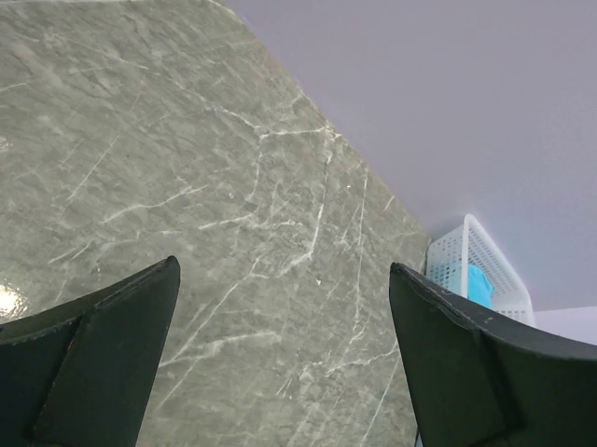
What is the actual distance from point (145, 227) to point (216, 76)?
0.244m

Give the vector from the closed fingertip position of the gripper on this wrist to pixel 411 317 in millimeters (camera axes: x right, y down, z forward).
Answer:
(43, 12, -30)

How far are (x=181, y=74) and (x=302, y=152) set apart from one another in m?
0.212

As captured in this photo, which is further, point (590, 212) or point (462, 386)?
point (590, 212)

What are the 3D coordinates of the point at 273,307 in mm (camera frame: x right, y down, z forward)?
(-29, 103, 457)

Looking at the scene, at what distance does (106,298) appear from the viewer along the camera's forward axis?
0.100m

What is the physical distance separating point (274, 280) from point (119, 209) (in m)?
0.203

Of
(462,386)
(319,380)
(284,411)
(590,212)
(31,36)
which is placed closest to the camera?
(462,386)

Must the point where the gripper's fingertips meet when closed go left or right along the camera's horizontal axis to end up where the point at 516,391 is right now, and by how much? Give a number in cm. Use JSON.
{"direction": "right", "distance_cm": 4.4}

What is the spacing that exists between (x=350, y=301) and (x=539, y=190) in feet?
1.321

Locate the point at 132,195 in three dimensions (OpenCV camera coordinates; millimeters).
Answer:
(-167, -31, 370)

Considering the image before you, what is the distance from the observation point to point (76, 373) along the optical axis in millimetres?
82

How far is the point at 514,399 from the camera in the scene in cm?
6.3

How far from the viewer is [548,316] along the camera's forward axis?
89.1cm

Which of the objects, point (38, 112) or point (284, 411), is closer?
point (38, 112)

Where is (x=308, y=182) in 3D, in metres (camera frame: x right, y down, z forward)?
(0.017, -0.067, 0.569)

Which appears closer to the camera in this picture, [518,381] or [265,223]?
[518,381]

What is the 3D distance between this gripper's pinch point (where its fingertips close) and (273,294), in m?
0.322

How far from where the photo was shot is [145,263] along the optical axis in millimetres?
360

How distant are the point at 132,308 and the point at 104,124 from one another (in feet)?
1.067

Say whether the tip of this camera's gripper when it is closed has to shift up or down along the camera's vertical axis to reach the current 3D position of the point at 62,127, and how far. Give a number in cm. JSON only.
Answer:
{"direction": "up", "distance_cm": 11.1}

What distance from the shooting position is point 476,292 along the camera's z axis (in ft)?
2.514

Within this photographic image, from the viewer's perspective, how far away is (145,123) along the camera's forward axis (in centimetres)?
40.1

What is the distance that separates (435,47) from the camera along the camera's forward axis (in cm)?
51.8

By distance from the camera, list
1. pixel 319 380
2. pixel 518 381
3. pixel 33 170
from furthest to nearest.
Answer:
pixel 319 380 → pixel 33 170 → pixel 518 381

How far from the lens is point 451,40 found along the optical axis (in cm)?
50.4

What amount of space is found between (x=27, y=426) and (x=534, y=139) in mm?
687
